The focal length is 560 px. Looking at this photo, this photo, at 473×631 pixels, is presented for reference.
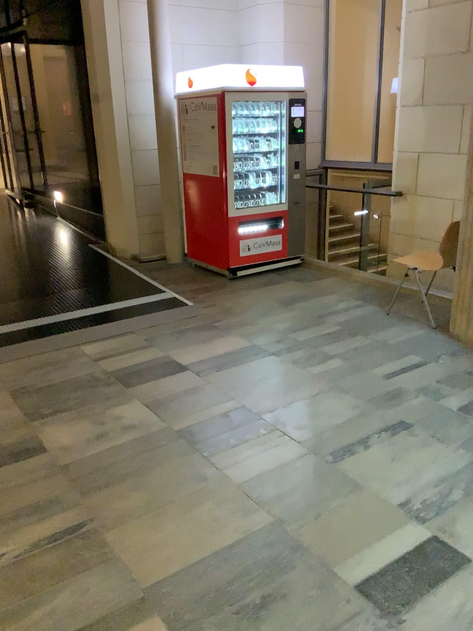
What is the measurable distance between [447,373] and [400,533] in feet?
5.25

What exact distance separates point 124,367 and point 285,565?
205 cm

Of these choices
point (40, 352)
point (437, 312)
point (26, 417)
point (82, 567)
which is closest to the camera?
point (82, 567)

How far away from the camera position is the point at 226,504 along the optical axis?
2418mm

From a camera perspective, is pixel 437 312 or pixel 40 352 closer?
pixel 40 352

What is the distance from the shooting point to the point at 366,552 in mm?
2117

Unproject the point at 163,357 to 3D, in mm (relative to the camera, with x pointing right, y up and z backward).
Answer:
(-513, -295, -3956)

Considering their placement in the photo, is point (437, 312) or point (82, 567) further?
point (437, 312)

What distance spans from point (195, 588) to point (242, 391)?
1546mm

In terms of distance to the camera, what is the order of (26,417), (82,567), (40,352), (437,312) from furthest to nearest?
(437,312) > (40,352) > (26,417) > (82,567)

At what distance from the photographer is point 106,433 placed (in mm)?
2997

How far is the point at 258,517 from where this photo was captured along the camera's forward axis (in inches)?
91.7

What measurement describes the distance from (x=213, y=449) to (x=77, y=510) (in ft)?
2.39

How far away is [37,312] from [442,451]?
11.4 feet

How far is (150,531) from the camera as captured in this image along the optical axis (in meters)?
2.27

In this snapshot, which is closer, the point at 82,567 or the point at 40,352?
the point at 82,567

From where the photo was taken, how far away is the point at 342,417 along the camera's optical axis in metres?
3.08

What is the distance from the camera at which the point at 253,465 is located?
2690 mm

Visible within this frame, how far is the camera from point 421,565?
6.72 feet

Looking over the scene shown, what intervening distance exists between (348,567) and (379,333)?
2412mm

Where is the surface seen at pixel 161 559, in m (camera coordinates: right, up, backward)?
(-0.28, -0.92, -2.11)

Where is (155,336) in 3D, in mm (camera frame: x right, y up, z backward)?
(-623, -160, -4337)

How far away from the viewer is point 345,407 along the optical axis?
319cm
